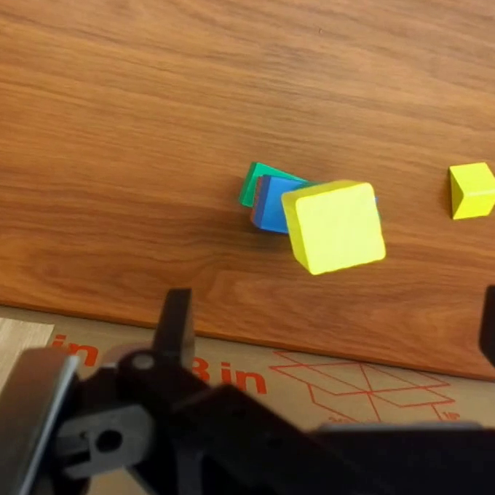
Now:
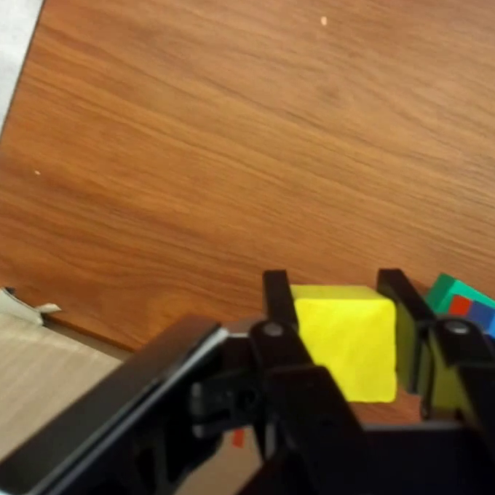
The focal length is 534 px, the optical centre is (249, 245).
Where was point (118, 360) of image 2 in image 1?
out of view
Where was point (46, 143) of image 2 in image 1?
out of view
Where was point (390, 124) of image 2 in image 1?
[184, 27]
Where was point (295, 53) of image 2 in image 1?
out of view
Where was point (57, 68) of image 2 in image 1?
out of view
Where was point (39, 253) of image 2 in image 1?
out of view
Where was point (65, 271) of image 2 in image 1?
out of view
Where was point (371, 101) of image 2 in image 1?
[161, 7]
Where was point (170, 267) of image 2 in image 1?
out of view
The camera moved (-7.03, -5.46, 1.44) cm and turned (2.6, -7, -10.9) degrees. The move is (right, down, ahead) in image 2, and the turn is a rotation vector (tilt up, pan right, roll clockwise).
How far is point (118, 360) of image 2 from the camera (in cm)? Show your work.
In image 1: out of view, so can't triangulate
Depth ≈ 39.5 cm
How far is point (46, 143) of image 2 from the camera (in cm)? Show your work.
In image 1: out of view, so can't triangulate
Depth ≈ 38.7 cm
